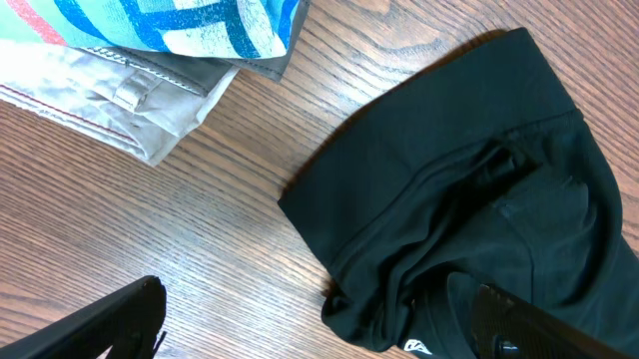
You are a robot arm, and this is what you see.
From the end effector fingertips to the dark cloth near [455, 197] it is 15.0 cm.
